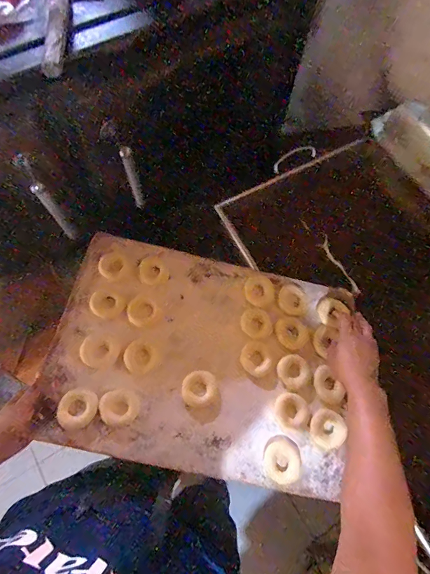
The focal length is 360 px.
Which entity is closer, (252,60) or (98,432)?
(98,432)

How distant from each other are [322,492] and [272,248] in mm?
587

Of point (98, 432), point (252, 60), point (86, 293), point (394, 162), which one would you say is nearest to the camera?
point (98, 432)

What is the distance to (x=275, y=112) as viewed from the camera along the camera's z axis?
2.849ft

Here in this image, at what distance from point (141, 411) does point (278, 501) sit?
0.946ft

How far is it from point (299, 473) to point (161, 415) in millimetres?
270

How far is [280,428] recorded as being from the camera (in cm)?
66.6

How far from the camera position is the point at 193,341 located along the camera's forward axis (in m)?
0.730

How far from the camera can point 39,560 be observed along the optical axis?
13.38 inches

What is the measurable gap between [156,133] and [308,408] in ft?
2.158

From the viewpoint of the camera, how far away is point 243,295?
0.762 meters

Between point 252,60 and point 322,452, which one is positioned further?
point 252,60

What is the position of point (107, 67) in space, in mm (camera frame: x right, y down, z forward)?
(-200, -408, 659)

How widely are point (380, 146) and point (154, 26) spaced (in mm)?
631

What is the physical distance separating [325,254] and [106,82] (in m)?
0.671

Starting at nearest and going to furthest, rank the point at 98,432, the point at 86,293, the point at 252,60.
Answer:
the point at 98,432 → the point at 86,293 → the point at 252,60

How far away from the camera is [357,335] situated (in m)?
0.725

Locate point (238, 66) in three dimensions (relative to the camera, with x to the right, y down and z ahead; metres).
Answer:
(0.052, -0.497, 0.801)

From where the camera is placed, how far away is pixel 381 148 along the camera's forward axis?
943mm

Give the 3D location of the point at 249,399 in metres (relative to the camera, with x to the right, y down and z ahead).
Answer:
(0.066, 0.219, 0.688)

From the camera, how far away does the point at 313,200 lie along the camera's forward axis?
95.7 centimetres

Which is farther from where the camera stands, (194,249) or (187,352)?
(194,249)

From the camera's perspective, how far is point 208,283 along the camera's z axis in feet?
2.544
